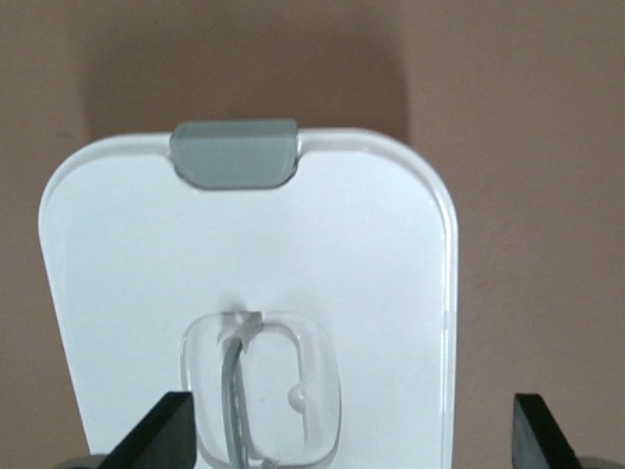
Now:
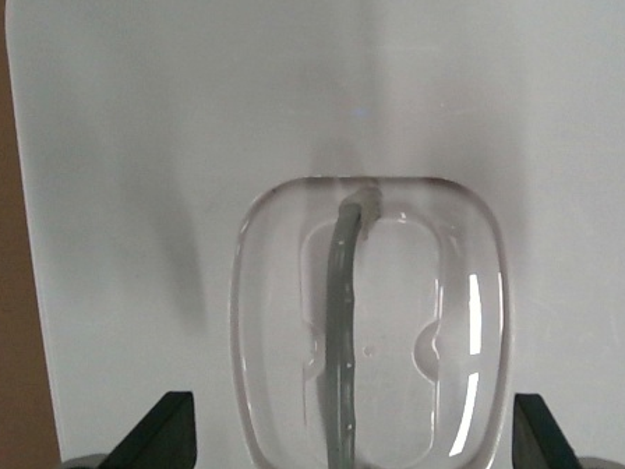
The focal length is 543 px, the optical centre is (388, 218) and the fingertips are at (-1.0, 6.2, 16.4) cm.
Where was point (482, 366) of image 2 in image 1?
[329, 405]
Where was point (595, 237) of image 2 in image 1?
[383, 339]
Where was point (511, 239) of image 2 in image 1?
[336, 341]
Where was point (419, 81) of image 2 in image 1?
[274, 263]
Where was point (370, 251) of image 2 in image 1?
[257, 348]
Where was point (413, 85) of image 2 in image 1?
[271, 265]
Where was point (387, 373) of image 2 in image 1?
[273, 410]
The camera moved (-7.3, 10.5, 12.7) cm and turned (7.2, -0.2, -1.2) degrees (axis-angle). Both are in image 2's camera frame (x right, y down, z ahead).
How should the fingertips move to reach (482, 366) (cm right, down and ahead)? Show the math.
In image 1: (329, 405)
Lens distortion: small
Without the rotation = (329, 405) rotated by (-7.2, 0.2, 1.2) degrees = (323, 484)
Shift in x = 323 - 482 = -159 px
Pixels from centre = 323 - 388 = -65 px
Depth = (focal length × move right - pixels from centre × move ahead) / shift = (543 × (-7.3) - (-65) × 12.7) / (-159) = (-3963.9 - (-825.5)) / (-159) = -3138.4 / (-159) = 19.7 cm
Right of the camera = (x - centre x) × depth / focal length = (482 - 388) × 19.7 / 543 = 3.4 cm
Down from the camera = (y - centre y) × depth / focal length = (366 - 218) × 19.7 / 543 = 5.4 cm
From the fingertips = (right, down, depth) - fingertips = (3.4, 5.4, 19.7) - (-1.0, 6.2, 16.4) = (4.4, -0.8, 3.3) cm
Would the fingertips close on that exact spot? no
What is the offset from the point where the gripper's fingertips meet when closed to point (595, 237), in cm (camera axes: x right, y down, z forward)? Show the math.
In image 1: (383, 339)
Lens distortion: small
Without the rotation = (383, 339) rotated by (-7.2, 0.2, 1.2) degrees = (381, 413)
Shift in x = 381 - 595 = -214 px
Pixels from centre = 381 - 388 = -7 px
Depth = (focal length × move right - pixels from centre × move ahead) / shift = (543 × (-7.3) - (-7) × 12.7) / (-214) = (-3963.9 - (-88.9)) / (-214) = -3875 / (-214) = 18.1 cm
Right of the camera = (x - centre x) × depth / focal length = (595 - 388) × 18.1 / 543 = 6.9 cm
Down from the camera = (y - centre y) × depth / focal length = (237 - 218) × 18.1 / 543 = 0.6 cm
From the fingertips = (right, down, depth) - fingertips = (6.9, 0.6, 18.1) - (-1.0, 6.2, 16.4) = (7.9, -5.6, 1.7) cm
Would the fingertips close on that exact spot? no
